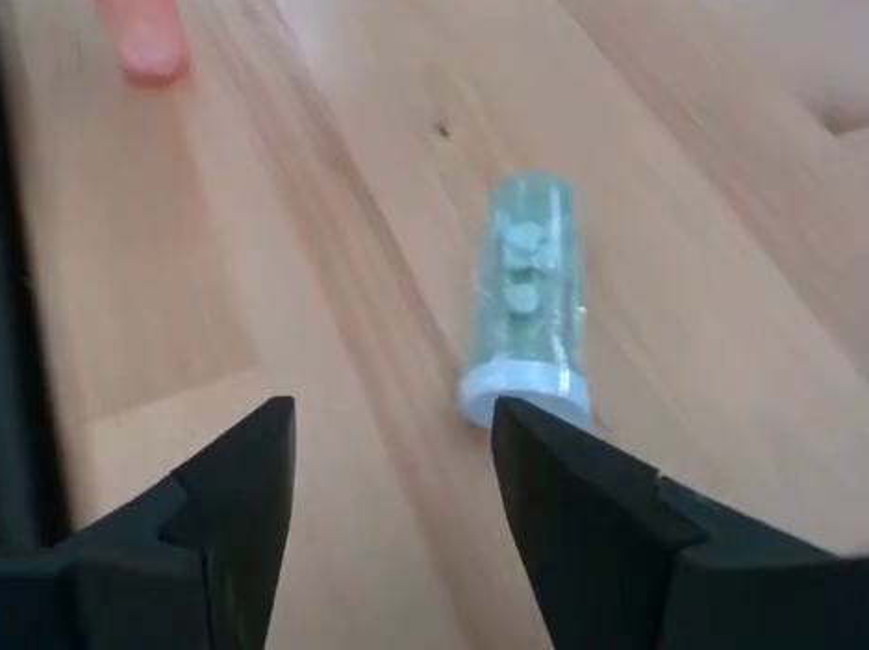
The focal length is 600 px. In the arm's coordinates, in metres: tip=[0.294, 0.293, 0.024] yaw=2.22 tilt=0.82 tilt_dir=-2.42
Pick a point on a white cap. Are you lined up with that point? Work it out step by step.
White cap: pixel (538, 382)
Spot straight below the gripper: (409, 461)
Error right in the picture ≈ 0.026 m
Error up in the picture ≈ 0.010 m
Picture right, in the arm's axes = (cos(yaw), sin(yaw)) = (cos(2.22), sin(2.22)) = (-0.605, 0.797)
Picture up, in the arm's axes = (-sin(yaw), cos(yaw)) = (-0.797, -0.605)
Move = error right · picture right + error up · picture up = 0.026 · (-0.605, 0.797) + 0.010 · (-0.797, -0.605) = (-0.024, 0.015) m
New position = tip + move = (0.294, 0.293) + (-0.024, 0.015) = (0.270, 0.308) m
Length of the move = √((-0.024)² + 0.015²) = 0.028 m
Lined up (within 0.02 m)? 0.028 ≥ 0.02, so no
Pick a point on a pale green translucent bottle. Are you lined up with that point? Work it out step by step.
Pale green translucent bottle: pixel (528, 337)
Spot straight below the gripper: (409, 461)
Error right in the picture ≈ 0.027 m
Error up in the picture ≈ 0.021 m
Picture right, in the arm's axes = (cos(yaw), sin(yaw)) = (cos(2.22), sin(2.22)) = (-0.605, 0.797)
Picture up, in the arm's axes = (-sin(yaw), cos(yaw)) = (-0.797, -0.605)
Move = error right · picture right + error up · picture up = 0.027 · (-0.605, 0.797) + 0.021 · (-0.797, -0.605) = (-0.033, 0.009) m
New position = tip + move = (0.294, 0.293) + (-0.033, 0.009) = (0.261, 0.302) m
Length of the move = √((-0.033)² + 0.009²) = 0.034 m
Lined up (within 0.02 m)? 0.034 ≥ 0.02, so no
